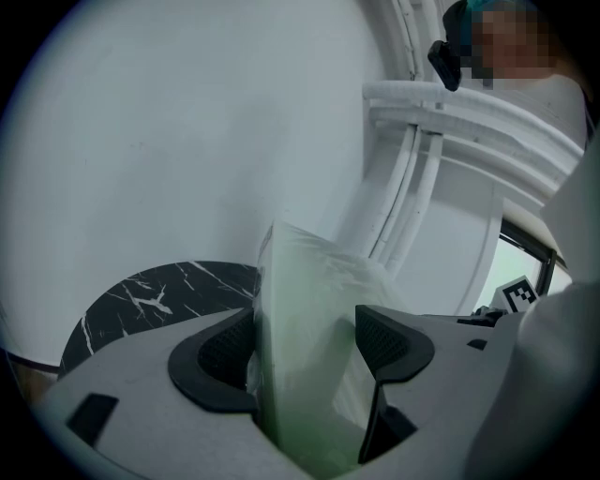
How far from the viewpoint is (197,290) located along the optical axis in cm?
29.1

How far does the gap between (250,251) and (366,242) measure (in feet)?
2.09

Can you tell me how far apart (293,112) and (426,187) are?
796mm

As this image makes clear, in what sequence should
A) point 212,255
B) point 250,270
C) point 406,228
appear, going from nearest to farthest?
point 212,255 → point 250,270 → point 406,228

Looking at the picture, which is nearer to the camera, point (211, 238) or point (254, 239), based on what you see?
point (211, 238)

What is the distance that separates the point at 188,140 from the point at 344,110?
2.561 feet

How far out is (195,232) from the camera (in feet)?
1.24

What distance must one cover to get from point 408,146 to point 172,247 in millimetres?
1315

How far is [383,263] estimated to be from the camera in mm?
730

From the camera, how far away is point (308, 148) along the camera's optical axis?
0.57 meters

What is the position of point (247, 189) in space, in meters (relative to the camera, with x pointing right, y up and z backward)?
(-0.187, 0.171, -0.456)

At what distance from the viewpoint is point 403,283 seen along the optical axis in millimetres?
809

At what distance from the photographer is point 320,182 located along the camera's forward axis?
2.329ft

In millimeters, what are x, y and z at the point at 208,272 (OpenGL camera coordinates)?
(-282, -101, -381)

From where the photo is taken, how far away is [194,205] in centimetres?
35.1

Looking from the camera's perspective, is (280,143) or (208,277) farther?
(280,143)

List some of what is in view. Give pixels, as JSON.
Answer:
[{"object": "panel", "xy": [309, 309]}]

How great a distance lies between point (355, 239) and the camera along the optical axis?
103.7 cm
